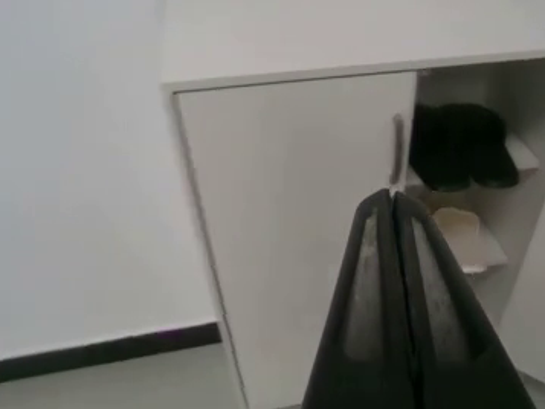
Camera-to-spot at pixel (295, 284) range, in centimeters? Answer: About 63.8 centimetres.
Camera-to-cabinet @ (368, 25) range, in centimeters? Answer: About 54.0 centimetres.
Camera-to-spot at pixel (104, 115) range, in centimeters? Answer: About 76.3 centimetres.
